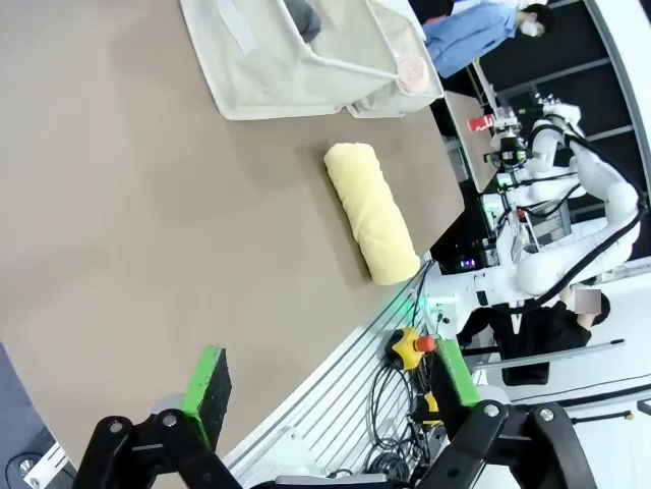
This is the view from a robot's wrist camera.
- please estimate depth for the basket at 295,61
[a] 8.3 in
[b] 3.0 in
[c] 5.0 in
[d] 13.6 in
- d
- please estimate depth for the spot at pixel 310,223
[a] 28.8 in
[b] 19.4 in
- b
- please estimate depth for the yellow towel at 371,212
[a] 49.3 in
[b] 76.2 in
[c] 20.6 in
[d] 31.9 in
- c
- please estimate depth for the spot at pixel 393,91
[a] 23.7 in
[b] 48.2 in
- a
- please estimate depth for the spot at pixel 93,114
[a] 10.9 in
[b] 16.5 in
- a
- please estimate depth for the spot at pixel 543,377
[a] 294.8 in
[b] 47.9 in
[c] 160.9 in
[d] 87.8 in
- d
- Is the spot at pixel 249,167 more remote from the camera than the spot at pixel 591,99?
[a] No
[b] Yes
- a
